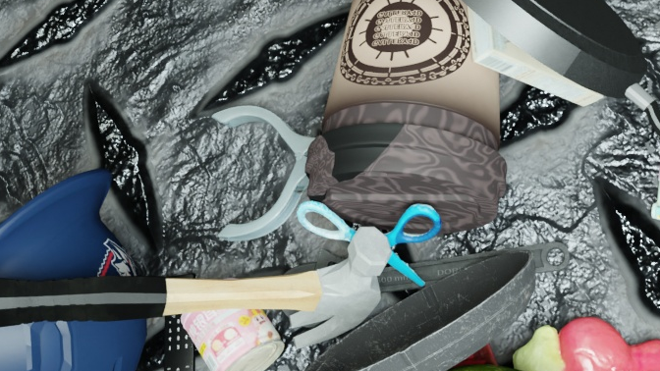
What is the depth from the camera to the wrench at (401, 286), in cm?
81.7
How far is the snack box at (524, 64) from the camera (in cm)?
79.9
